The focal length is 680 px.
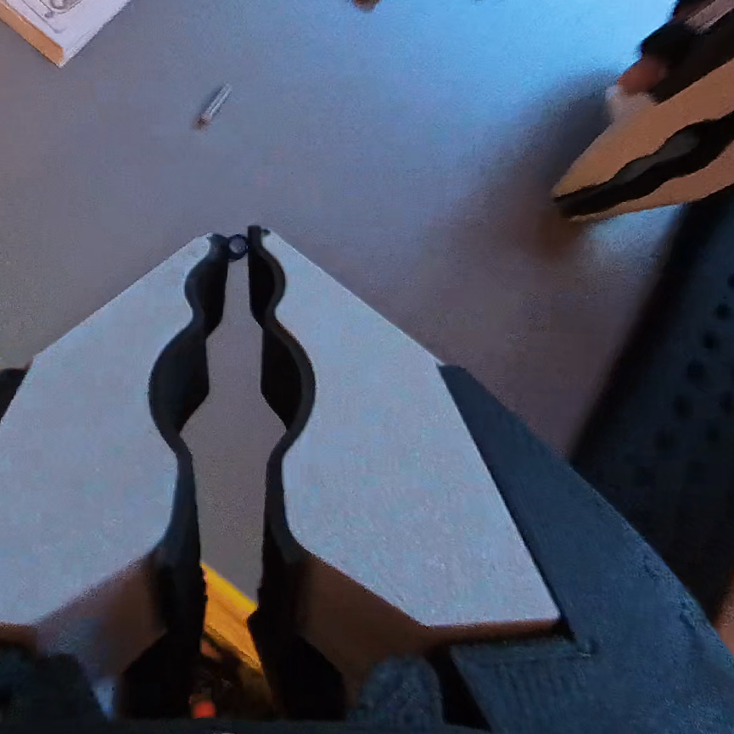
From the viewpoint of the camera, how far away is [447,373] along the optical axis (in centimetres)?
9.9

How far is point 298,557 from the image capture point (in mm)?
73

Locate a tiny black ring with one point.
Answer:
[237, 243]

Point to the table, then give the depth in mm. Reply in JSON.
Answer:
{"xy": [45, 175], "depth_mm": 271}

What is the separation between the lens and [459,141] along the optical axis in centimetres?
37.3

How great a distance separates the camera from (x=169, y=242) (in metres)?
0.294

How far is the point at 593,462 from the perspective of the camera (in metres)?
0.363

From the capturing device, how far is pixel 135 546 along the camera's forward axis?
70mm

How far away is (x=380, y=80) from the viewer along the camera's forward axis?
35.6 centimetres
